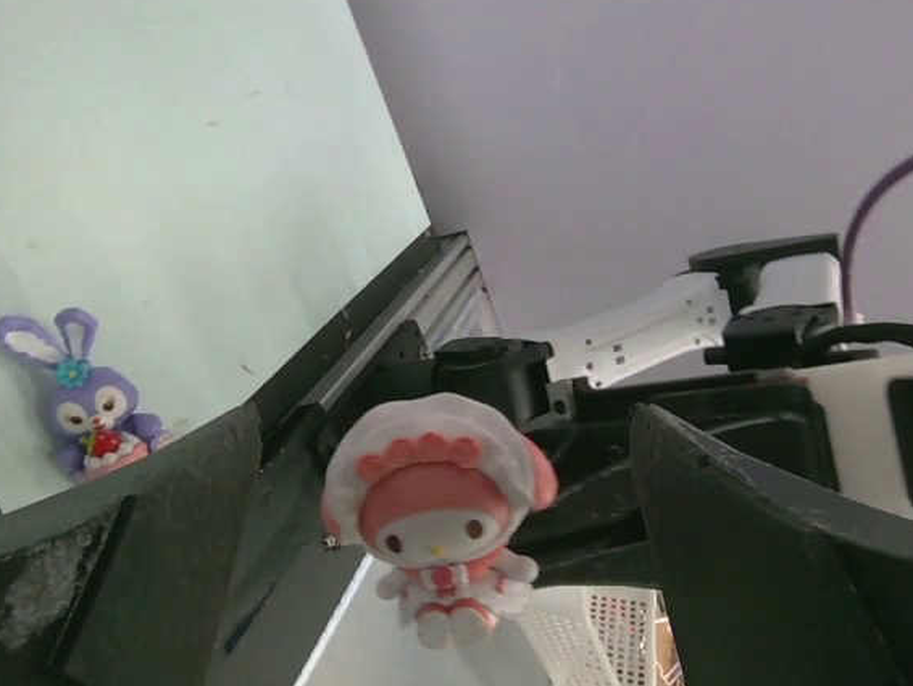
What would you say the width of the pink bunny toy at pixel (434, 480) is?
Just about 6.4cm.

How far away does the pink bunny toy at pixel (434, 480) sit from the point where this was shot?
It's about 14.8cm away.

